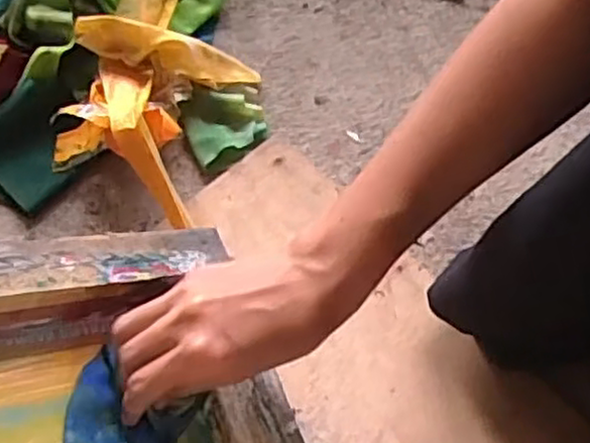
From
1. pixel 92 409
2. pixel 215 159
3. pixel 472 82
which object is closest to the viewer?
pixel 472 82

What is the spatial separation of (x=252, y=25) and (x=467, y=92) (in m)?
0.279

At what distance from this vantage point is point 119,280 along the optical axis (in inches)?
15.63

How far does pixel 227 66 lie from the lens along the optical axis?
0.544 meters

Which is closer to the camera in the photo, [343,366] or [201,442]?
[201,442]

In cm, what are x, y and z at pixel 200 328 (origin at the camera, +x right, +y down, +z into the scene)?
(-4.4, 5.0, 33.6)

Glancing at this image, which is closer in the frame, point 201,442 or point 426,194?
point 426,194

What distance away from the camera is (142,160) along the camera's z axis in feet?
1.581

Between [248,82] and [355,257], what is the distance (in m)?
0.231

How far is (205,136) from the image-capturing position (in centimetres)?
52.4

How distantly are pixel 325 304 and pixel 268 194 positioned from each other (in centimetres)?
16.1

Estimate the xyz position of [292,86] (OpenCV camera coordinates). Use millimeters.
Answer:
(-2, -104, 559)

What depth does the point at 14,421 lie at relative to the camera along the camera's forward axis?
35.7 centimetres

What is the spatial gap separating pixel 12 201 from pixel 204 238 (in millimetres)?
156

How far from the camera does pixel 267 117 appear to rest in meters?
0.544

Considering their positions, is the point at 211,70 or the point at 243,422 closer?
the point at 243,422

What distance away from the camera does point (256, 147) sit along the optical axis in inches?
20.67

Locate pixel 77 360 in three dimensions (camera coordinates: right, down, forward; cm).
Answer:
(-12.2, 7.8, 39.9)

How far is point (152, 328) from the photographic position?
0.353 metres

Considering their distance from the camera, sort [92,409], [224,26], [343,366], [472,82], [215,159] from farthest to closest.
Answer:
1. [224,26]
2. [215,159]
3. [343,366]
4. [92,409]
5. [472,82]

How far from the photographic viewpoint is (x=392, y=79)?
1.860 feet

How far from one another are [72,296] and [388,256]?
169 millimetres
